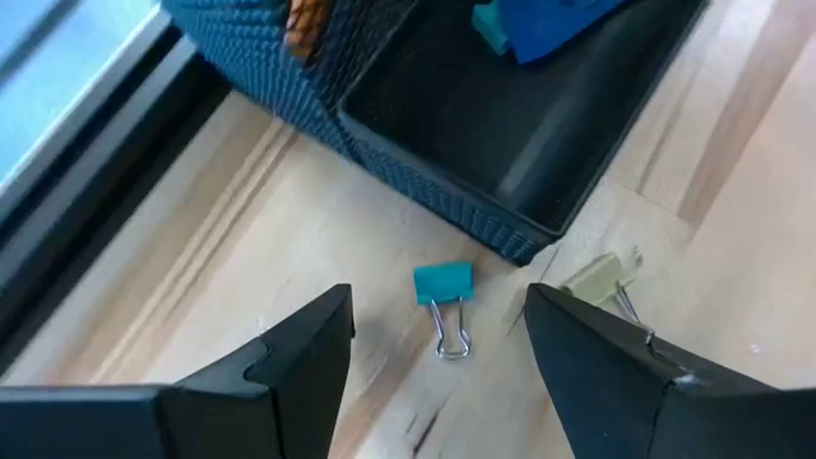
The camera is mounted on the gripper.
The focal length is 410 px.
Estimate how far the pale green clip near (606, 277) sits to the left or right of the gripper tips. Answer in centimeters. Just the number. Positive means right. 4.2
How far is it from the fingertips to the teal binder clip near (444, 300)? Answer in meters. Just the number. 0.003
